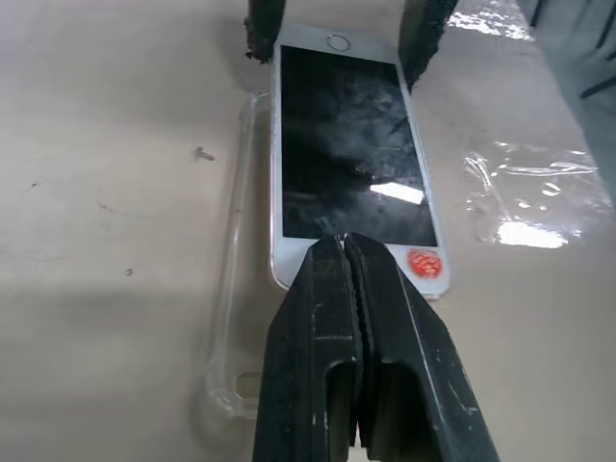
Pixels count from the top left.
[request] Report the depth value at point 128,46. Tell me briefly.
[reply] Approximately 0.163 meters.
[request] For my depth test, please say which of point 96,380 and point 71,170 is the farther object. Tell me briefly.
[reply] Point 71,170 is further.
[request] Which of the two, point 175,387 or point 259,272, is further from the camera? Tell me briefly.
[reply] That would be point 259,272.
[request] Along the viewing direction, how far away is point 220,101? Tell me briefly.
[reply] Estimated at 0.155 meters.
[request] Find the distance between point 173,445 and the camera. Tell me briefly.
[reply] It's about 0.088 meters away.
